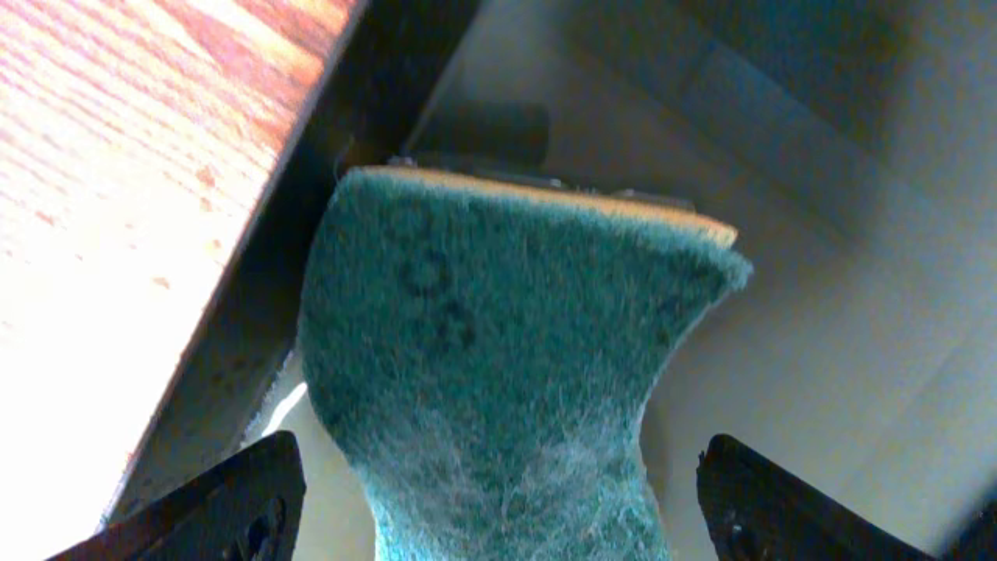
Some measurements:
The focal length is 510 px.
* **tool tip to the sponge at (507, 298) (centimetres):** 3
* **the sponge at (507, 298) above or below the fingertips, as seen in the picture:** above
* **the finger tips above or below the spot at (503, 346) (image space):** below
